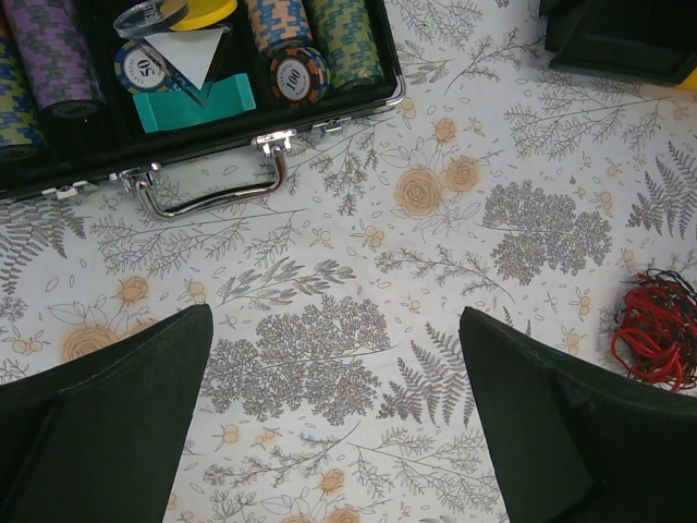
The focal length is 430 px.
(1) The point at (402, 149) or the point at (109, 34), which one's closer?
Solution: point at (109, 34)
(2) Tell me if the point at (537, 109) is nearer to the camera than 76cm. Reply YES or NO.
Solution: YES.
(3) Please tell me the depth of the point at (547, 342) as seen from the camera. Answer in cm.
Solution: 38.2
